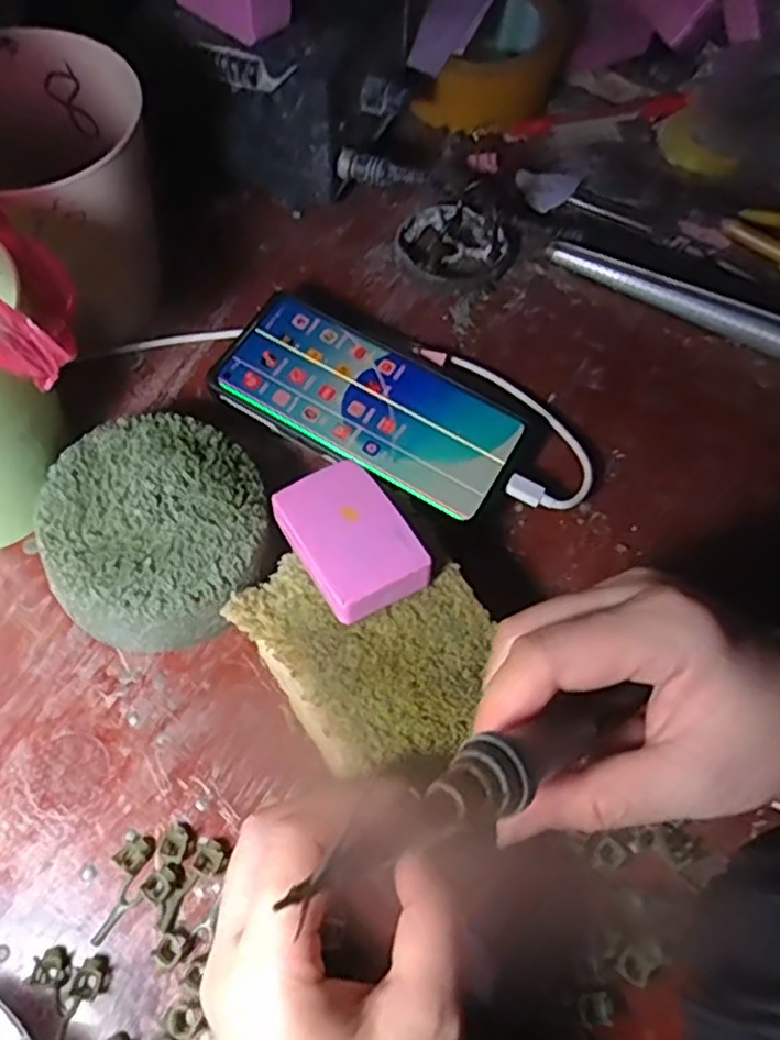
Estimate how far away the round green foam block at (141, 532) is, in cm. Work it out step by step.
Opposite edges: (33, 534), (276, 534)
Actual size across the line of sight ≈ 11.3 cm
Size in pixels = 276 - 33 = 243 px
Focal length ≈ 720 px
Distance = focal length · actual size / size in pixels = 720 · 11.3 / 243 = 33.5 cm
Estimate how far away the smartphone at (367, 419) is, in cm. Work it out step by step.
Opposite edges: (233, 342), (502, 478)
Actual size across the line of sight ≈ 15.8 cm
Size in pixels = √((502 - 233)² + (478 - 342)²) = 301 px
Distance = focal length · actual size / size in pixels = 720 · 15.8 / 301 = 37.8 cm
